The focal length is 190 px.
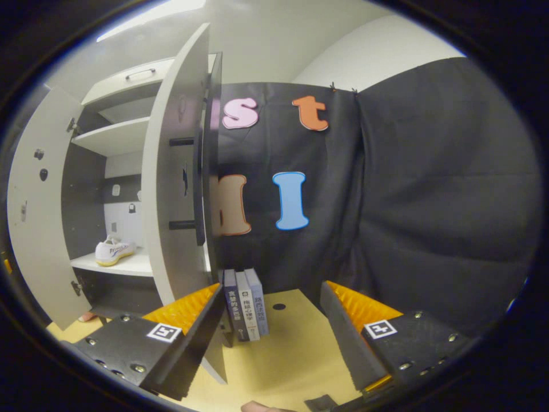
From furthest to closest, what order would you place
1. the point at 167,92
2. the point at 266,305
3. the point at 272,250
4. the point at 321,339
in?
1. the point at 272,250
2. the point at 266,305
3. the point at 321,339
4. the point at 167,92

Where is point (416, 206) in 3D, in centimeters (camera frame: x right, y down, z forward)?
(61.6, 0.0, 62.6)

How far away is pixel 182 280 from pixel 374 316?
0.647ft

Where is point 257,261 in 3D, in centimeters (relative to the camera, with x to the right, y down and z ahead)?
(-8.5, 31.1, 86.0)

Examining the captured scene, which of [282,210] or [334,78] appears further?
[334,78]

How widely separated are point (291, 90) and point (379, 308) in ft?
4.061

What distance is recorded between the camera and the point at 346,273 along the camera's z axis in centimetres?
98.8

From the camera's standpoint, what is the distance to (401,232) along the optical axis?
2.278ft

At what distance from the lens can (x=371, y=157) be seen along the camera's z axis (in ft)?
2.963

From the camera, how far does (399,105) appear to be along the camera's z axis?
0.655 m

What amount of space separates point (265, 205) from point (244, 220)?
0.424 ft

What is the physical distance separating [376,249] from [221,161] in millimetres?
941

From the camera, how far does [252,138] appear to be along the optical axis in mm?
876

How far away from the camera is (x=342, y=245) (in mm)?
960

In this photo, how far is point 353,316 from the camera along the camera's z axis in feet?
0.278

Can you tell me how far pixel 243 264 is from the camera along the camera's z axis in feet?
2.789

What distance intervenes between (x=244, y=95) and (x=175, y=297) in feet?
3.657

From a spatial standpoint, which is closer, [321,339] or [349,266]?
[321,339]

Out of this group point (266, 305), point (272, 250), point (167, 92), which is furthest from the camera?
point (272, 250)

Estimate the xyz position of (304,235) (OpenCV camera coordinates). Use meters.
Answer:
(0.151, 0.167, 0.897)

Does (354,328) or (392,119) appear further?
(392,119)

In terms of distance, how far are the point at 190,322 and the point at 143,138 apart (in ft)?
2.163

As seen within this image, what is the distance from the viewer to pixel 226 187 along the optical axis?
842mm
